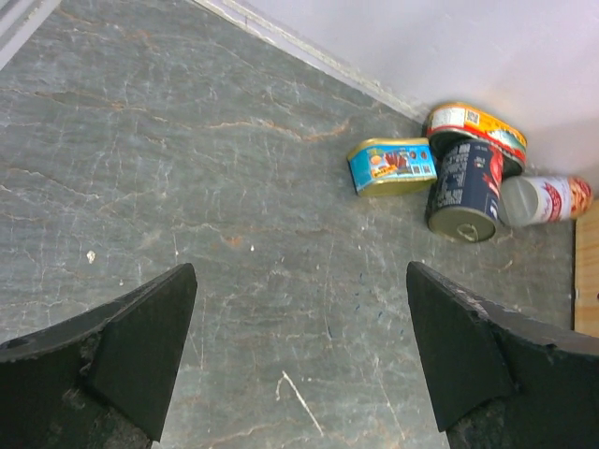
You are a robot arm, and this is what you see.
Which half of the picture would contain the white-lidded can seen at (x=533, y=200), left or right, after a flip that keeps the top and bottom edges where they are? Left
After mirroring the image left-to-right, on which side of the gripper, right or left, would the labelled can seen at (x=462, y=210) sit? Left
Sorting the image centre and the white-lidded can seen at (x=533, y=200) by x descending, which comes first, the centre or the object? The object
